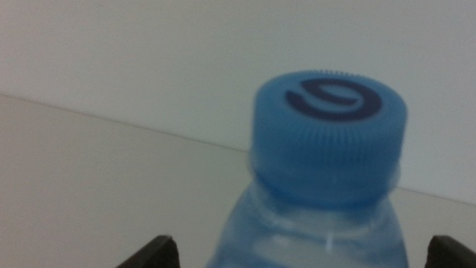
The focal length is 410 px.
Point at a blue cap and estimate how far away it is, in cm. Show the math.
Position in the image: (330, 115)
Edge pixels: (253, 130), (400, 148)
Span in pixels = sqrt((400 - 253)^2 + (148 - 130)^2) = 148 px
True span ≈ 12.5 cm
Depth = focal length * true span / span in pixels = 410 * 12.5 / 148 = 34.6 cm
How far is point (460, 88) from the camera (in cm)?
29.2
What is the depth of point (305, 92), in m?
0.334
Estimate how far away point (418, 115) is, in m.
0.313
